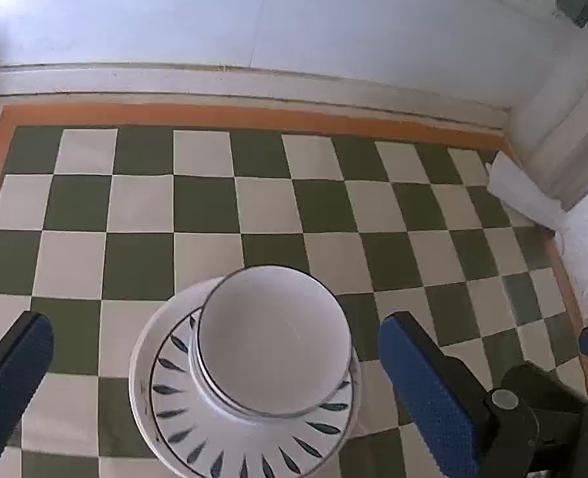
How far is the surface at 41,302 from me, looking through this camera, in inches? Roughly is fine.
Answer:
Around 13 in
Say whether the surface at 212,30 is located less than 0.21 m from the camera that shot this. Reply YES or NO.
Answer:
NO
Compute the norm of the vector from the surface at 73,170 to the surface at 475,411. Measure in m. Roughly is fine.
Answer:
Around 0.46 m
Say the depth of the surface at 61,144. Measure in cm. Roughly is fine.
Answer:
Around 42 cm
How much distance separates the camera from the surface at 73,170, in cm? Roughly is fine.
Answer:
Around 41 cm
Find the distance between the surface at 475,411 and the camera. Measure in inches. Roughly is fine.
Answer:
Around 3 in
